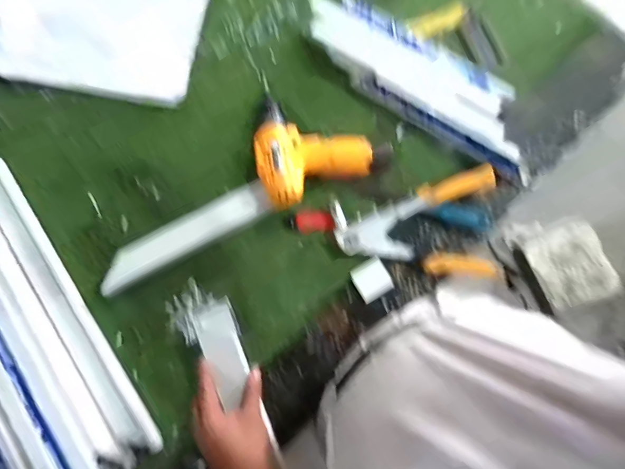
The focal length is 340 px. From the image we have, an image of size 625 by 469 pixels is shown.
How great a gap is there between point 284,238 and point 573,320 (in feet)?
4.308

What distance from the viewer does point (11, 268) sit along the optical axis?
51.3 centimetres

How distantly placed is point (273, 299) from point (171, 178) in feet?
0.852

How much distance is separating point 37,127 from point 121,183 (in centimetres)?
17.9

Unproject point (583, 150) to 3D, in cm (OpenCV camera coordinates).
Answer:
(90.8, -28.0, 114.3)

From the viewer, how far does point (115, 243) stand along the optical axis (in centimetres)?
53.1

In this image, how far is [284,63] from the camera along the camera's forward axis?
1.902 ft

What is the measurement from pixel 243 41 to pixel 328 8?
15.9 cm

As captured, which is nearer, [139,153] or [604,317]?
[139,153]

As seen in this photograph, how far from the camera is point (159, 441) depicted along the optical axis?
0.494 meters

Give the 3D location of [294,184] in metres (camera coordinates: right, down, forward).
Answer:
(-0.025, -0.072, 0.490)

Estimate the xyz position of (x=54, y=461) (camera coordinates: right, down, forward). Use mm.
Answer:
(-329, 290, 435)

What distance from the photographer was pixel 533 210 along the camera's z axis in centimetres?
139.9

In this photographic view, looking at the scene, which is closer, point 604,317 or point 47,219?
point 47,219

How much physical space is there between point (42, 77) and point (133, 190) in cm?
27.7

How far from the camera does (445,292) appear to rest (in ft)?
1.739

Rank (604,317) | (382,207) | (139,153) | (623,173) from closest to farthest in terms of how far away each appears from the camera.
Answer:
(382,207) < (139,153) < (623,173) < (604,317)

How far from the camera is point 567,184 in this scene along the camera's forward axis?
49.95 inches

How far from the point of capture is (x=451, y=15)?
57.7 cm

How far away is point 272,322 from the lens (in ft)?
1.706

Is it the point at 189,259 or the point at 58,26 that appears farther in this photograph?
the point at 58,26

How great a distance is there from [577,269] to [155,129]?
4.945ft

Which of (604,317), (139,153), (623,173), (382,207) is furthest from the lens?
(604,317)
